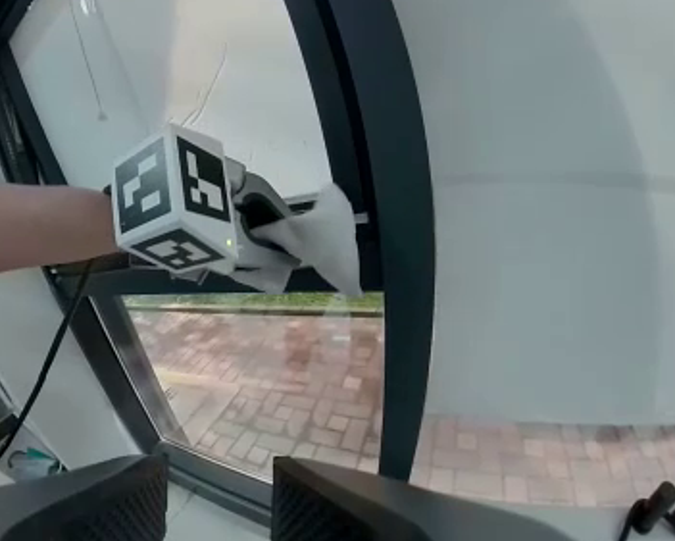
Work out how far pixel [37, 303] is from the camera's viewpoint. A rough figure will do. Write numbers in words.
forty-nine centimetres

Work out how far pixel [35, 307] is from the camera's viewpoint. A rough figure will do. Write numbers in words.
forty-eight centimetres

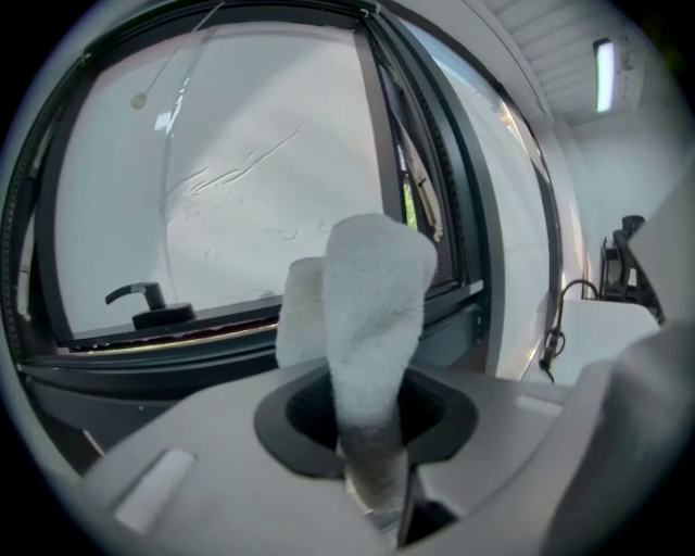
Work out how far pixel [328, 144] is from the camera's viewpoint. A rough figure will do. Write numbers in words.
twenty centimetres

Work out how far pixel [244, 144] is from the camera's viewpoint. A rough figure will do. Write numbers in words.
sixteen centimetres

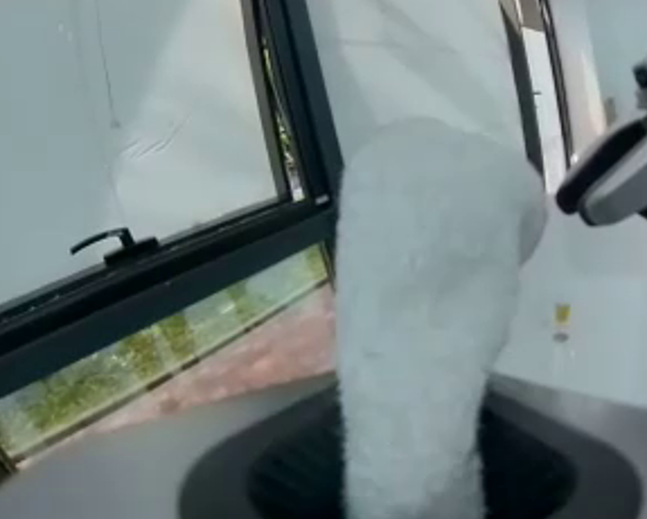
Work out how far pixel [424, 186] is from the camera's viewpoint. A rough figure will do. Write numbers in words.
eight centimetres

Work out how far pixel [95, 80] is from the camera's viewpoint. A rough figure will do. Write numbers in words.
fifty-three centimetres

